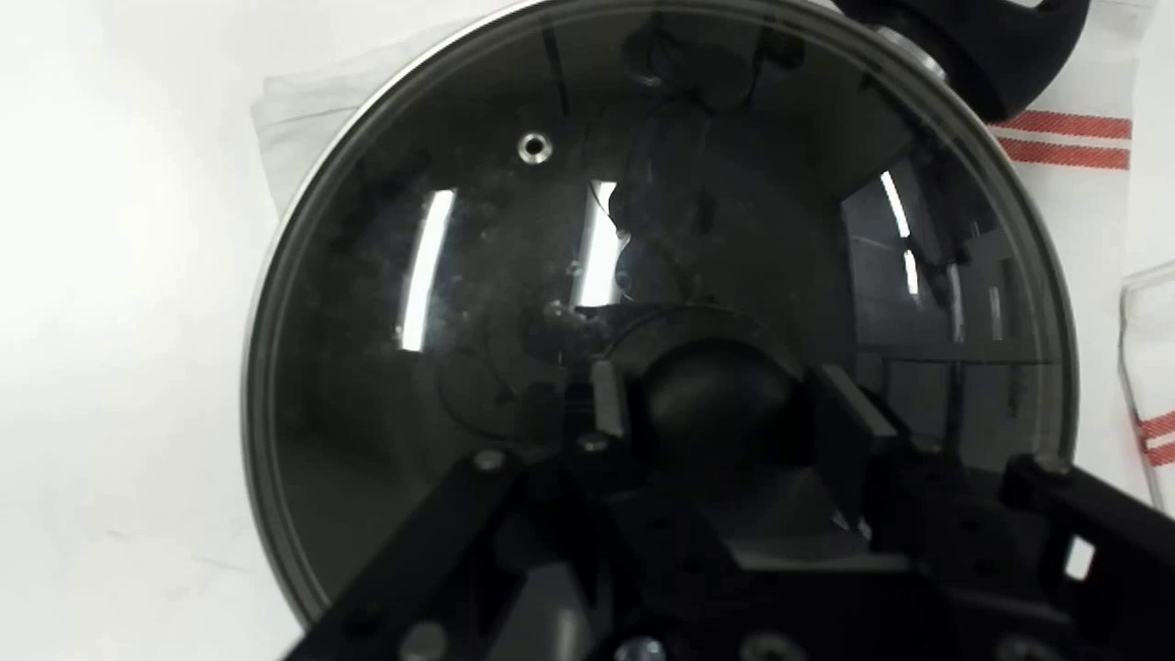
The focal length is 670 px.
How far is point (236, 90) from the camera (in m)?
0.302
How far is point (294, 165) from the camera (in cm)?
30.4
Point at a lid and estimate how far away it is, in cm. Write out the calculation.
Position in the image: (650, 175)
Edges: (250, 348), (1017, 182)
Apparent size = sqrt((1017 - 250)**2 + (348 - 182)**2) = 785 px
Actual size ~ 24.1 cm
Distance from the camera = focal length * actual size / apparent size = 670 * 24.1 / 785 = 20.6 cm
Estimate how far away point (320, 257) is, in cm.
20.8
